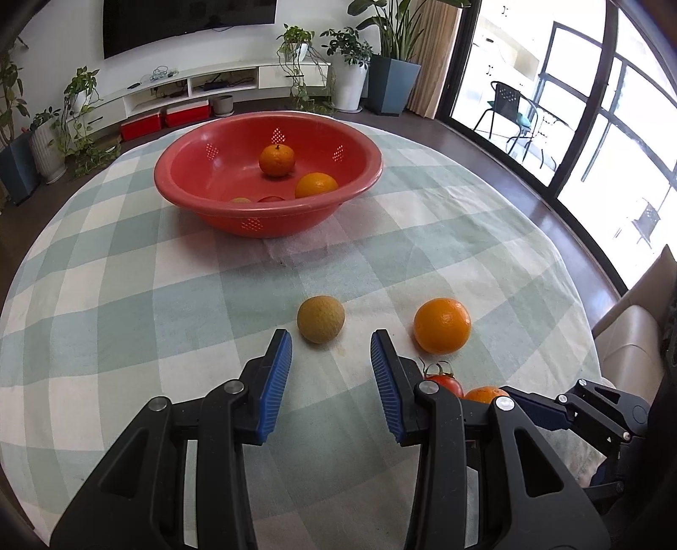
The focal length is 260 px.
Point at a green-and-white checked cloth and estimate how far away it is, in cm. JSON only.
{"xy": [132, 302], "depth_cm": 15.0}
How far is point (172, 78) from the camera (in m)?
1.174
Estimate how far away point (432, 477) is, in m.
0.043
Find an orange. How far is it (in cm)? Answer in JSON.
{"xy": [443, 323], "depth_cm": 14.1}
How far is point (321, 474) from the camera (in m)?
0.105
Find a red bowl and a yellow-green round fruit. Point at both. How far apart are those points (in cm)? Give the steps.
Red bowl: pixel (210, 166), depth ~ 23.9 cm
Yellow-green round fruit: pixel (320, 317), depth ~ 14.3 cm
Gap in the image plane ~ 18.2 cm
Depth gap = 23.9 - 14.3 = 9.6 cm
Straight-line distance = sqrt(gap in the image plane**2 + depth gap**2) = sqrt(18.2**2 + 9.6**2) = 20.6 cm
